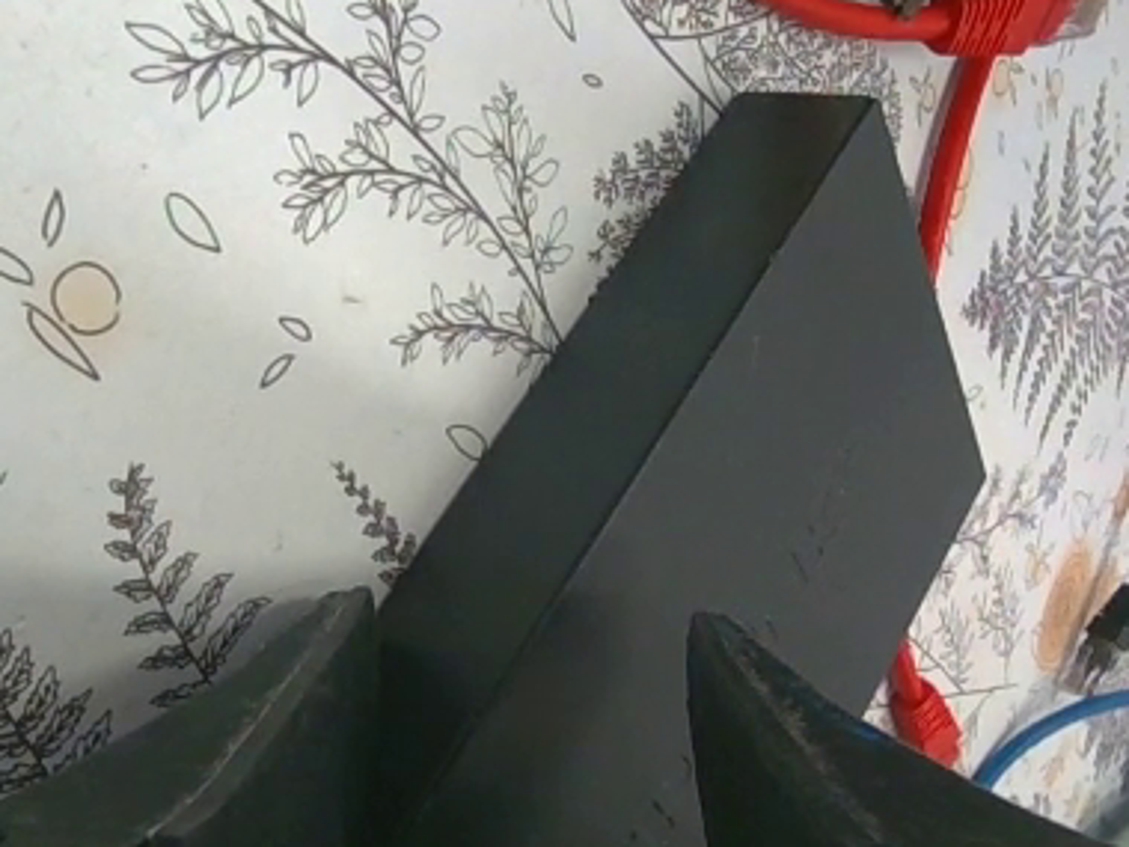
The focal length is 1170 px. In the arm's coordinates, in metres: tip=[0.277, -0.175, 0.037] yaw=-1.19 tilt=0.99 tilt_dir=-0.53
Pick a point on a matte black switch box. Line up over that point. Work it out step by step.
Matte black switch box: pixel (747, 438)
Where the gripper would land: (530, 635)
Gap right in the image ≈ 0.040 m
Gap up in the image ≈ 0.019 m
Image right, in the arm's axes = (cos(yaw), sin(yaw)) = (cos(-1.19), sin(-1.19)) = (0.372, -0.928)
Image up, in the arm's axes = (-sin(yaw), cos(yaw)) = (0.928, 0.372)
Move = gap right · image right + gap up · image up = 0.040 · (0.372, -0.928) + 0.019 · (0.928, 0.372) = (0.033, -0.030) m
New position = tip + move = (0.277, -0.175) + (0.033, -0.030) = (0.310, -0.205) m
Distance to move = √(0.033² + (-0.030)²) = 0.045 m
Lined up to begin with (within 0.02 m)? 0.045 ≥ 0.02, so no
